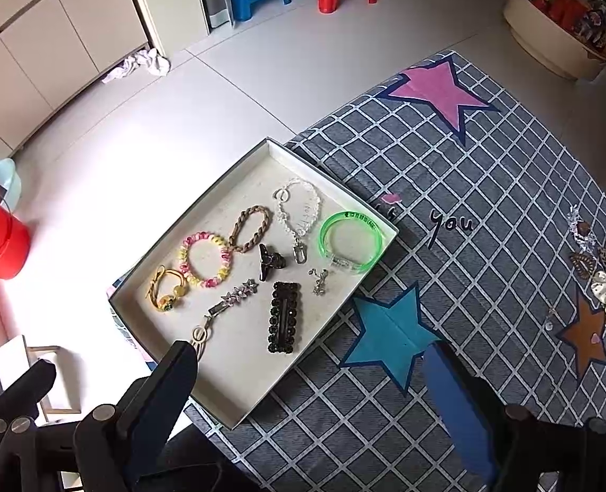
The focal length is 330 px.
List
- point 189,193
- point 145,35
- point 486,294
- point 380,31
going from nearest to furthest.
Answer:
point 486,294
point 189,193
point 145,35
point 380,31

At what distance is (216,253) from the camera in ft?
1.26

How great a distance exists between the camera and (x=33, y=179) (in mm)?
1085

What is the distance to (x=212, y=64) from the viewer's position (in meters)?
1.27

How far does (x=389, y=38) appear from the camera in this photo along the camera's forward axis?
1.35m

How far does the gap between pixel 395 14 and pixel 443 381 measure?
6.495 feet

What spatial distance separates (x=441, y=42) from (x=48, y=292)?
2.13 metres

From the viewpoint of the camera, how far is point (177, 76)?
49.28 inches

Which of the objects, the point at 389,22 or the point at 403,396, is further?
the point at 389,22

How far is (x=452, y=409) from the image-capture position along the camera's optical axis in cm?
8.0

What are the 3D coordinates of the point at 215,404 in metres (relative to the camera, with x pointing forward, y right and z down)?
(0.316, -0.096, 0.172)

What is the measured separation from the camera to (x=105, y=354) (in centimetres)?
87.4

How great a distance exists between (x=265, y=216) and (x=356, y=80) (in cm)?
110.6

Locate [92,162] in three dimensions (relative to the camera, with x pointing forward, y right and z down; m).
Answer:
(1.101, -0.861, -0.350)

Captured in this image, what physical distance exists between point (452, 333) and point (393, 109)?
0.34 metres

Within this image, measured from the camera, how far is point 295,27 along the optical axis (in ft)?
4.49

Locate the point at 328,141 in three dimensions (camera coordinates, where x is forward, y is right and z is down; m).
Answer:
(0.446, 0.035, -0.148)

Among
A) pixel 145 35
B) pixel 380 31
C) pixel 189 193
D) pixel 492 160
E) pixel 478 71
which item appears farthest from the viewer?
pixel 380 31

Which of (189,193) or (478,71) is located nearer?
(478,71)

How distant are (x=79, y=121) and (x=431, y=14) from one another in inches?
78.32

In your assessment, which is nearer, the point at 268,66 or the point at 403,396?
the point at 403,396

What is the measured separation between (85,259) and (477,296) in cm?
116.3

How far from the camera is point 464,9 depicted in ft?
5.03
